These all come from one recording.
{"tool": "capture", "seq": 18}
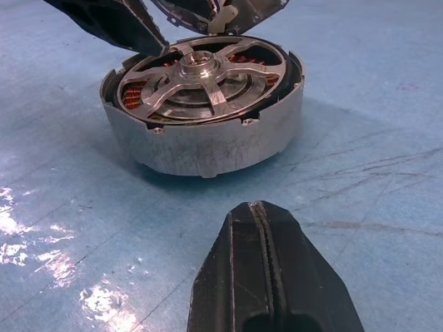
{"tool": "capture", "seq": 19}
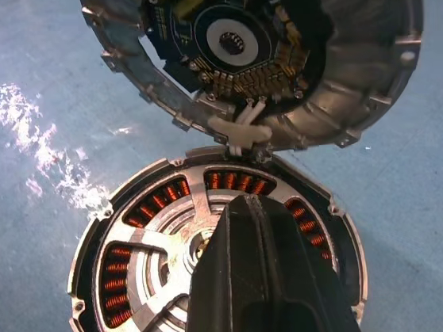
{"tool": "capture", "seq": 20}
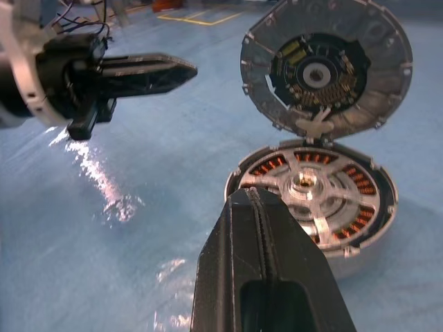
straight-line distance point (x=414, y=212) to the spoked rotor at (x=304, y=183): 7.4 centimetres
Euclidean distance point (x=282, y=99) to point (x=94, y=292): 17.1 centimetres
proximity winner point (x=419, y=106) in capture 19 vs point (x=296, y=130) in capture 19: Point (x=296, y=130) in capture 19
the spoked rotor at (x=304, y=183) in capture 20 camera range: 16.5 centimetres
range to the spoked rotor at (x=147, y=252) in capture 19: 10.8 centimetres
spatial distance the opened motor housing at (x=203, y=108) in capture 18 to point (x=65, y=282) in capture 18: 8.7 centimetres
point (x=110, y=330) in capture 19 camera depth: 9.8 centimetres
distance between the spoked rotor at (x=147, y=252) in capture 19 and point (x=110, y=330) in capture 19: 2.6 centimetres
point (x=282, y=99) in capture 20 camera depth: 17.4 centimetres
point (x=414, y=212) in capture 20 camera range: 17.2 centimetres
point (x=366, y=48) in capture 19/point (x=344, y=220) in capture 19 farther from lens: Point (x=344, y=220) in capture 19
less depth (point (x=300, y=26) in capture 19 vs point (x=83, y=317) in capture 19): Point (x=300, y=26) in capture 19
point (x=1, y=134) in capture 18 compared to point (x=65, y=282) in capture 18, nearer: Point (x=65, y=282) in capture 18
